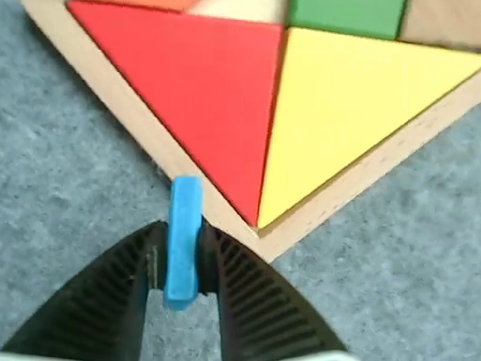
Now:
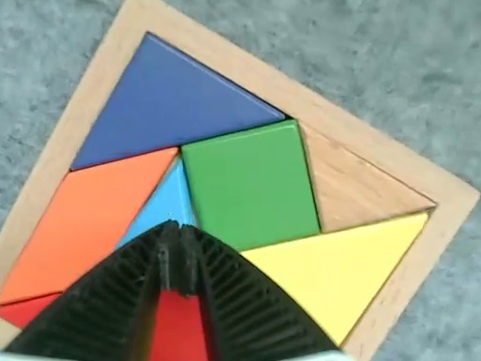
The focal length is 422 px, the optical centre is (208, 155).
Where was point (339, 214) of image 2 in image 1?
[420, 26]
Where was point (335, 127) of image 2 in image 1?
out of view
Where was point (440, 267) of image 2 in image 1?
[469, 118]
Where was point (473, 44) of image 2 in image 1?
out of view
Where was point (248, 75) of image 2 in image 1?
out of view
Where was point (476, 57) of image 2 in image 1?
out of view
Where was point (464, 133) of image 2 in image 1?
out of view
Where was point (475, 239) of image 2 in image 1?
out of view
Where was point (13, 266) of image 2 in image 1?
out of view
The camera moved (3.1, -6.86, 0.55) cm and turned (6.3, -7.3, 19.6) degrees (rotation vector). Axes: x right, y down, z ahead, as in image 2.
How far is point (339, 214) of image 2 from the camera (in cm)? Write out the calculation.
Match in image 1: (420, 26)
Lens distortion: small
Corrected for the turn = (420, 26) rotated by (-6.3, 7.3, -19.6) degrees = (430, -6)
Parallax in y = -6 − 214 = -220 px
Pixels from centre = -6 − 155 = -161 px
Depth = (focal length × move down − pixels from centre × move ahead) / parallax = (422 × (-6.86) − (-161) × 0.55) / (-220) = (-2894.92 − (-88.55)) / (-220) = -2806.37 / (-220) = 12.8 cm
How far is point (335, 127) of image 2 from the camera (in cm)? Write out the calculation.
Match in image 1: out of view, so can't triangulate
Depth by eye ≈ 12.8 cm
